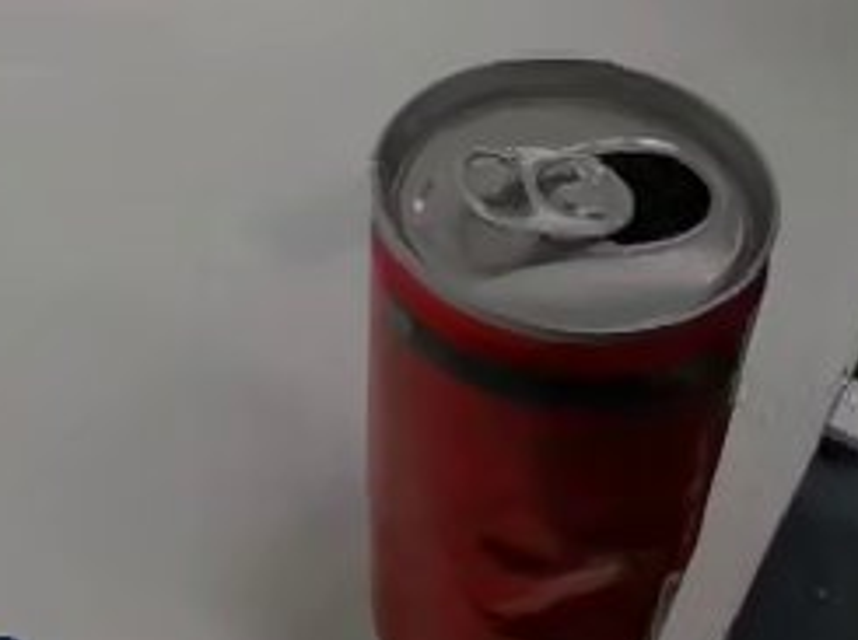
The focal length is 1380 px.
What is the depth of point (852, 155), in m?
0.349
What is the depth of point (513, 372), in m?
0.167
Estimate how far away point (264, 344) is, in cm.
28.6
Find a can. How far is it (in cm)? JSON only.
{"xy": [565, 316], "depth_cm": 16.3}
